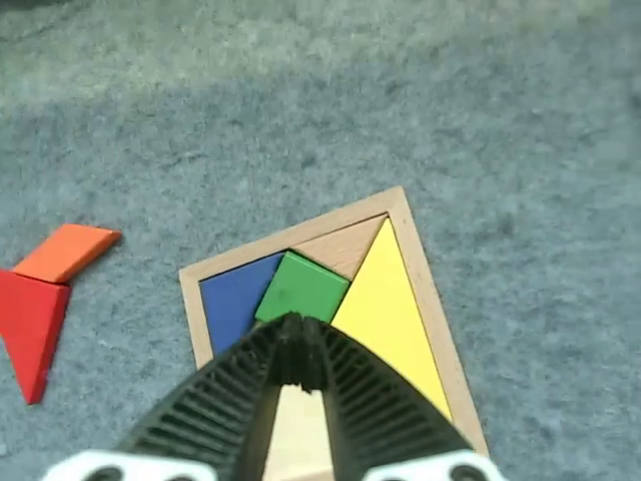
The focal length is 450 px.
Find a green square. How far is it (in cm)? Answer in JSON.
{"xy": [299, 287], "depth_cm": 20.8}
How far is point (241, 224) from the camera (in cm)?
23.5
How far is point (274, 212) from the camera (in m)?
0.230
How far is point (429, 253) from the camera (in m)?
0.203
